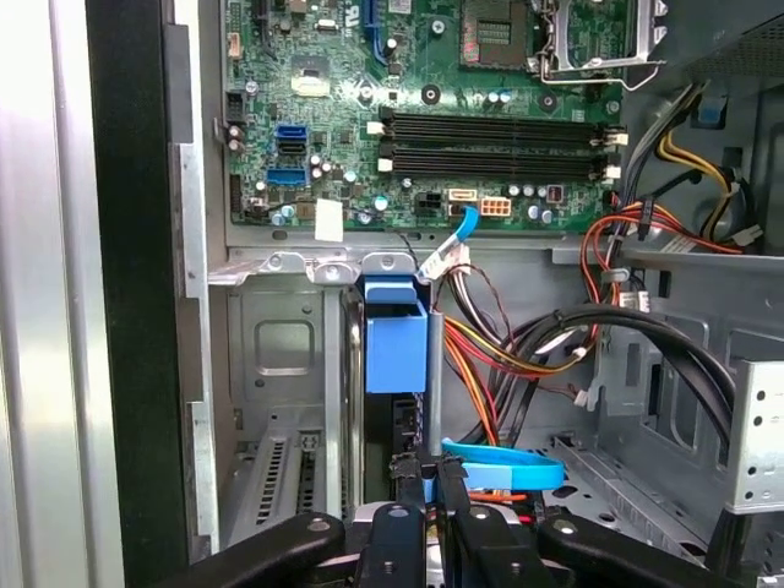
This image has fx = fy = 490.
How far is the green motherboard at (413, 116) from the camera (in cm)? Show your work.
Physical span ≈ 24.0 cm
Opposite edges: (226, 116), (619, 116)
Span in pixels = 619 - 226 = 393 px
Depth = focal length × physical span / span in pixels = 490 × 24.0 / 393 = 29.9 cm
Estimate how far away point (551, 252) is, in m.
0.324
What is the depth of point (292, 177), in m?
0.281
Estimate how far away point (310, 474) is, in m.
0.258
